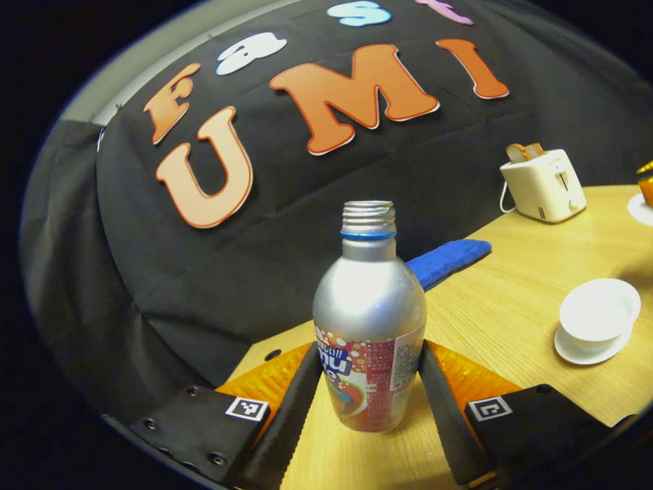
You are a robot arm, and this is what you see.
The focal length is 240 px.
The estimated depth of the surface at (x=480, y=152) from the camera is 43.2 centimetres.
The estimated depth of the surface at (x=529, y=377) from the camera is 10.2 centimetres.
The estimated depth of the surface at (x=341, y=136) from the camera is 45.9 centimetres.
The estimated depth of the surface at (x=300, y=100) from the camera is 43.3 centimetres.
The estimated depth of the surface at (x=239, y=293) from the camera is 54.4 centimetres.
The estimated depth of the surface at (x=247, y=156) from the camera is 46.7 centimetres.
